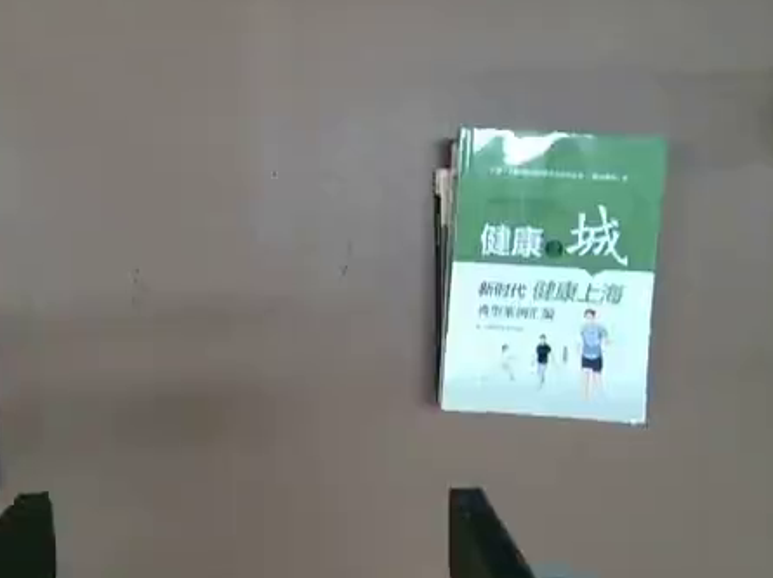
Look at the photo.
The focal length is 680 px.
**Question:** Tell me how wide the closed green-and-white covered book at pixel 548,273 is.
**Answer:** 18.0 cm.

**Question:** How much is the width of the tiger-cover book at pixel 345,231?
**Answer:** Not found.

